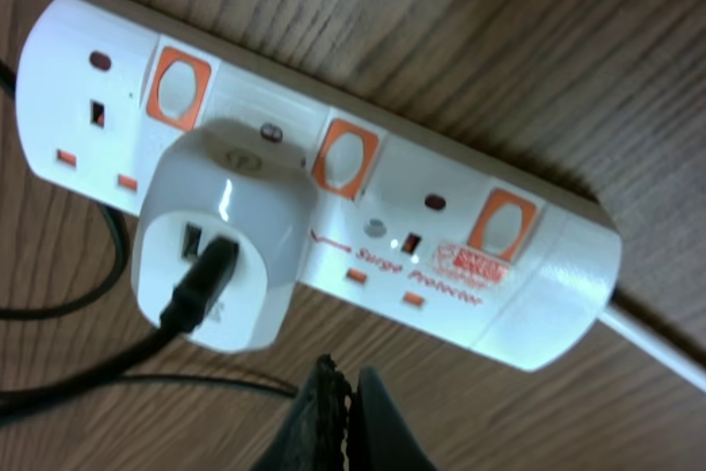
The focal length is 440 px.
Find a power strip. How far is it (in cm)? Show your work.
Pixel: (455, 245)
Edges: (20, 63), (606, 303)
Span in the image = sqrt((606 - 20)^2 + (303 - 63)^2) = 633 px
Real span ≈ 20.1 cm
Depth = focal length * real span / span in the image = 440 * 20.1 / 633 = 14.0 cm
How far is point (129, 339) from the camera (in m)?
0.24
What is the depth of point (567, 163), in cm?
14.9
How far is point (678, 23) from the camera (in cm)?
12.3
